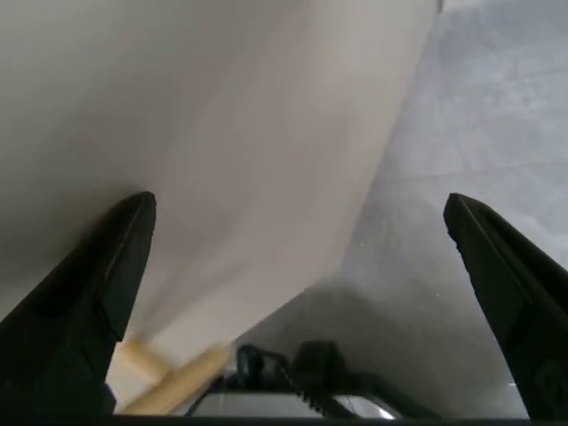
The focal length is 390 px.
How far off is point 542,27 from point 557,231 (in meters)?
0.312

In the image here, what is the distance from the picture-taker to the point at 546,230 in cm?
60.6

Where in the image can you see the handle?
(175, 378)

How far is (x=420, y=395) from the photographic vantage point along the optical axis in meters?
0.685

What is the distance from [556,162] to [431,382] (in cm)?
41.4

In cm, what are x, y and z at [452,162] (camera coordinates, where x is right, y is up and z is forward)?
(27.8, 8.3, 64.5)

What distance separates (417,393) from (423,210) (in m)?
0.325

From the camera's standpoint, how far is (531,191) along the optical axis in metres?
0.608

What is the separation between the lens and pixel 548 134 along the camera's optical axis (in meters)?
0.600

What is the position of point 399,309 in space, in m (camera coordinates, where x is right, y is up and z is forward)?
(0.204, -0.170, 0.689)

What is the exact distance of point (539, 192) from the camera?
0.605m

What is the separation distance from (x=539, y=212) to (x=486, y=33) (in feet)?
0.963

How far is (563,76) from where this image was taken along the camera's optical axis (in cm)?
59.0

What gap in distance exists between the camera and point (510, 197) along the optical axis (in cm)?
61.8

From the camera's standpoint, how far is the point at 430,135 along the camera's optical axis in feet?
2.154

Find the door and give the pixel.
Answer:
(251, 154)
